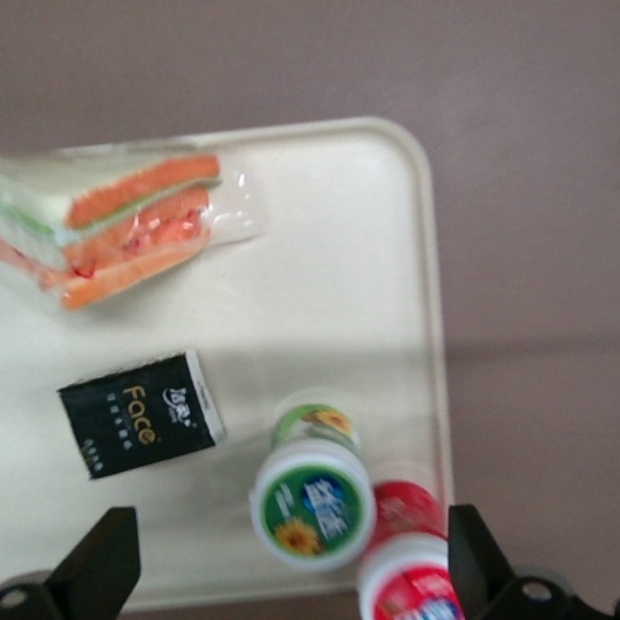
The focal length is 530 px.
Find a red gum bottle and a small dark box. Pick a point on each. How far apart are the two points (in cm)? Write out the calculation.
Red gum bottle: at (409, 590), depth ≈ 23.8 cm
Small dark box: at (141, 412), depth ≈ 28.0 cm
Difference across the image ≈ 15.5 cm
Depth difference = 28.0 - 23.8 = 4.2 cm
Total distance = √(difference across the image² + depth difference²) = √(15.5² + 4.2²) = 16.1 cm
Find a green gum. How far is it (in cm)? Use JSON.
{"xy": [313, 502], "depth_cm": 23.1}
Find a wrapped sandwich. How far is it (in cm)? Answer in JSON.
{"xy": [80, 222], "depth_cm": 19.8}
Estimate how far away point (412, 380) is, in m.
0.309
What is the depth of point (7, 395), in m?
0.308
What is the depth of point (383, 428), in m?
0.313
